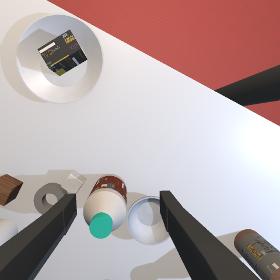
Say the depth of the cube at (x=73, y=183). (in inches) Answer in a sentence.
Looking through the camera, the cube at (x=73, y=183) is about 13.8 inches away.

How far back from the lens is the block at (x=4, y=189) in inches? Answer in a sentence.
Along the camera's viewing axis, the block at (x=4, y=189) is 13.2 inches out.

Let me know the depth of the plate at (x=46, y=78). (in inches) Answer in a sentence.
The depth of the plate at (x=46, y=78) is 14.1 inches.

How much further from the camera does the surface at (x=99, y=247) appear to be than the box at (x=62, y=54) in inches? Answer in a sentence.
Subtracting the depth of the box at (x=62, y=54) from that of the surface at (x=99, y=247) gives 3.6 inches.

how far away is the bowl at (x=146, y=221) from the camera in this shot
(in inches) Answer in a sentence.
The camera's distance to the bowl at (x=146, y=221) comes out to 15.6 inches.

